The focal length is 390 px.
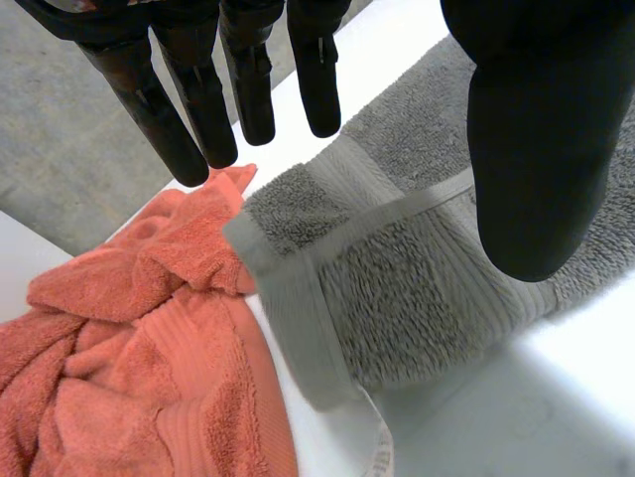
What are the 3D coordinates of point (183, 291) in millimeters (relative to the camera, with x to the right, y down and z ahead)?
(-109, 40, 313)

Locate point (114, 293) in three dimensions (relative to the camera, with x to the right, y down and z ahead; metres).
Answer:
(-0.169, 0.043, 0.322)

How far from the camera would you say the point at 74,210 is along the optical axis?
58.6 cm

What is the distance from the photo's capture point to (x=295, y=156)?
40.9 cm

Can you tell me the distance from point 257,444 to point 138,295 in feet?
0.58

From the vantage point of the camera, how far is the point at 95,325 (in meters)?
0.33

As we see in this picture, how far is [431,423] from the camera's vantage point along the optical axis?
159 mm

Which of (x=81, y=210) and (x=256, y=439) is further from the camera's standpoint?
(x=81, y=210)

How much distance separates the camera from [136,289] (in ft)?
1.02

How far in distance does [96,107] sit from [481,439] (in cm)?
59.9

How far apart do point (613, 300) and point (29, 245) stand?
2.091 ft

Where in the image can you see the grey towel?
(417, 289)

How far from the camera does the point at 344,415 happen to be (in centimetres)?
18.7

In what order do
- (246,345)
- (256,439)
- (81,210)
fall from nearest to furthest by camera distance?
(256,439) < (246,345) < (81,210)

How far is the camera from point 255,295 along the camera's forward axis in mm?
287

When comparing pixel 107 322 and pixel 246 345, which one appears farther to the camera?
pixel 107 322

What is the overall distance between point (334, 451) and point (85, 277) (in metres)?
0.27

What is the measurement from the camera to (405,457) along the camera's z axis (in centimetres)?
15.8
